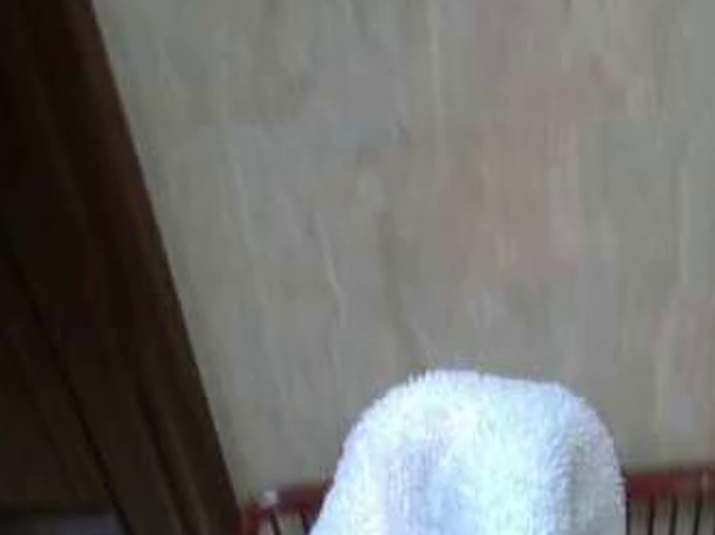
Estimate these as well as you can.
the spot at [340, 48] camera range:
38.5 centimeters
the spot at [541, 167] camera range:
39.0 centimeters
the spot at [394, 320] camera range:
45.1 centimeters
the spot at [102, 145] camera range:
43.0 centimeters
